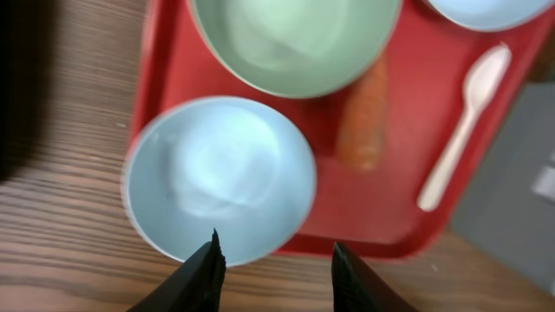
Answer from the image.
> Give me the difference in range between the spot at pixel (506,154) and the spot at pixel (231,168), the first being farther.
55 millimetres.
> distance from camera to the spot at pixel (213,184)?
216 millimetres.
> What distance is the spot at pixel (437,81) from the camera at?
242 millimetres.
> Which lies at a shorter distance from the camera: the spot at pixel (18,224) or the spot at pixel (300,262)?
The spot at pixel (18,224).
